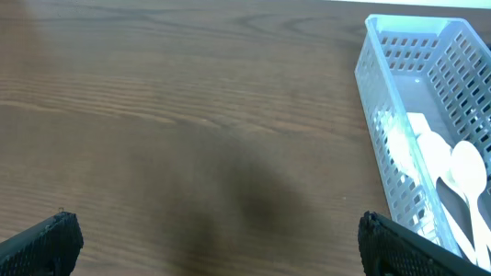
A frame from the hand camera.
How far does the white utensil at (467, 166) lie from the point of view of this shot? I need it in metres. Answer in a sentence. The depth is 0.329 m.
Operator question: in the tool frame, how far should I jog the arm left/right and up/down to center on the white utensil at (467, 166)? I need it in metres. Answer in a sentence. You'd move 0.277 m to the right and 0.115 m down.
